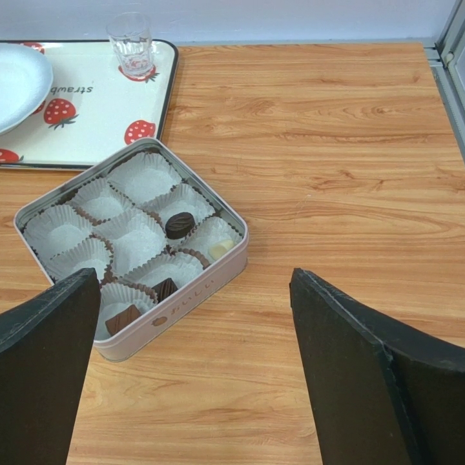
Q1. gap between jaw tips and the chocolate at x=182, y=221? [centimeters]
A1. 30.3 centimeters.

